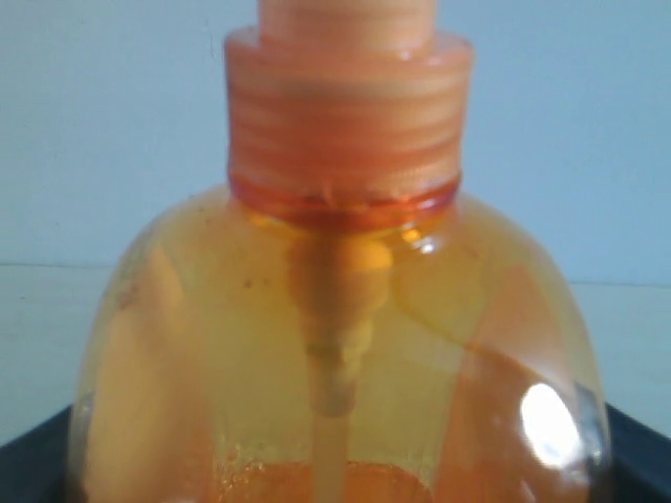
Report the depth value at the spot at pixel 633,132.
40.3 centimetres

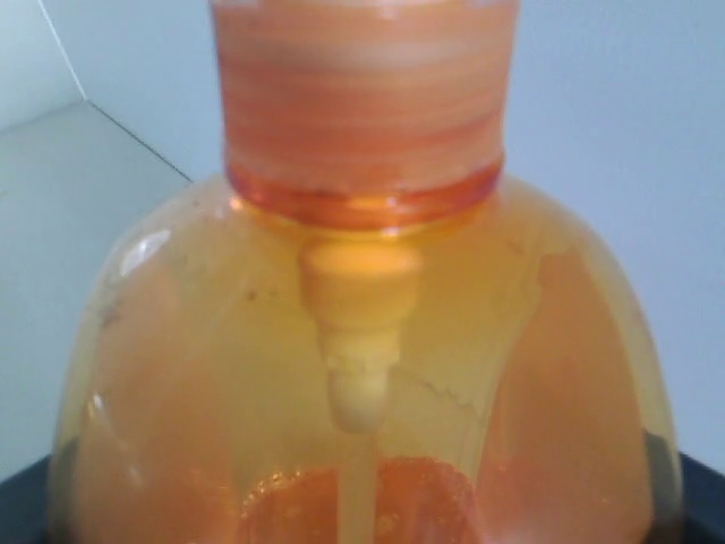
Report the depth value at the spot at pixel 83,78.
74.1 centimetres

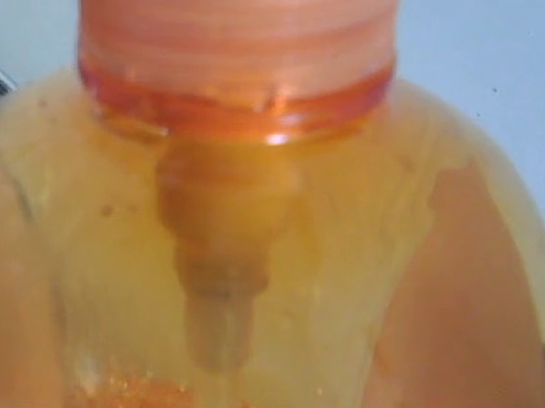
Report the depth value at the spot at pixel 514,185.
36.4 centimetres

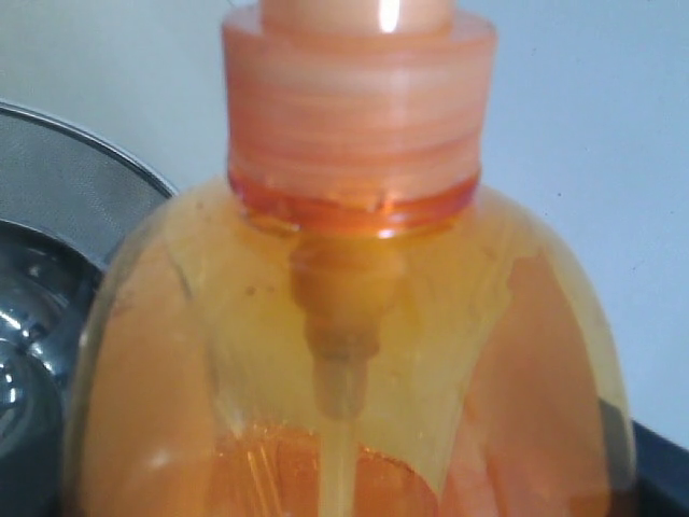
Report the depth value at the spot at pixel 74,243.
21.6 centimetres

